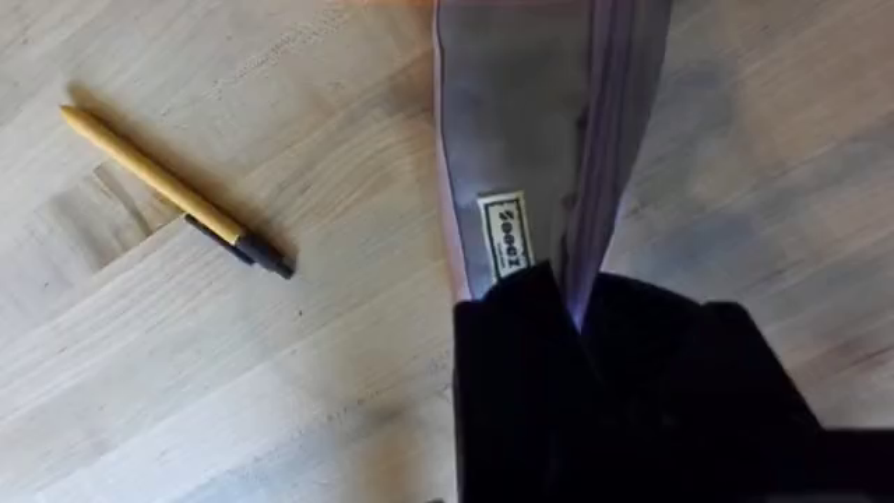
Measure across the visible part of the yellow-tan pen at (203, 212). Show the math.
Physical span ~ 14.7 cm
Opposite edges: (60, 109), (290, 275)
Span in the image = sqrt((290 - 60)**2 + (275 - 109)**2) = 284 px
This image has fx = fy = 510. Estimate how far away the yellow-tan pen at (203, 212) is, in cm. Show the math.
Depth = focal length * physical span / span in the image = 510 * 14.7 / 284 = 26.4 cm
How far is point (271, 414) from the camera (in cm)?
29.3
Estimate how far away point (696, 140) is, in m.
0.250
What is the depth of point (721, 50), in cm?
24.2
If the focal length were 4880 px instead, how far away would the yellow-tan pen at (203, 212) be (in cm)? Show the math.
Depth = focal length * physical span / span in the image = 4880 * 14.7 / 284 = 252.6 cm
